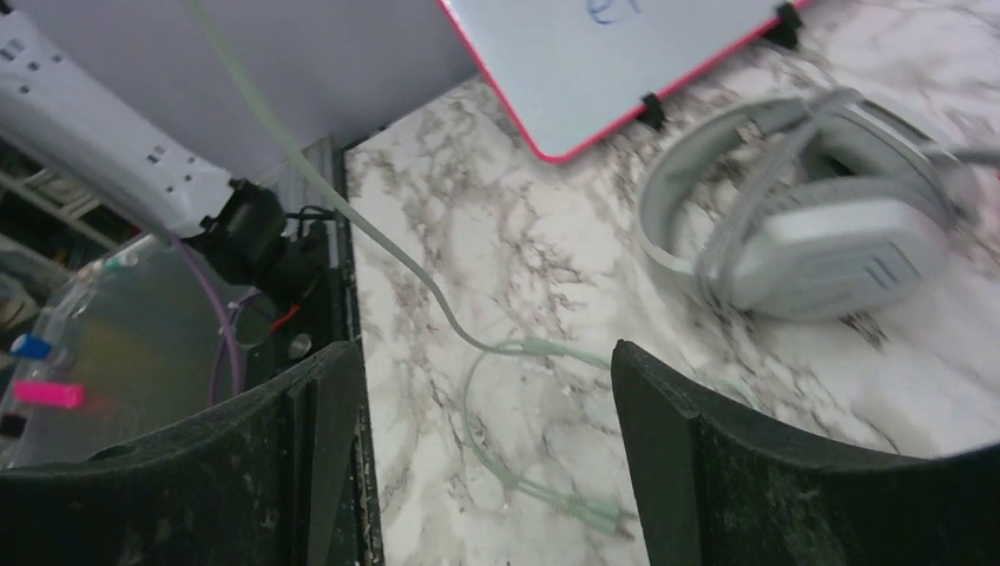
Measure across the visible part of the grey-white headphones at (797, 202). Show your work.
True size ≈ 20.7 cm
Opposite edges: (672, 146), (944, 268)
Size in pixels = √((944 − 672)² + (268 − 146)²) = 298 px
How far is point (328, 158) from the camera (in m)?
0.74
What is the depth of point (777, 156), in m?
0.34
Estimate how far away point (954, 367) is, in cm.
30.6
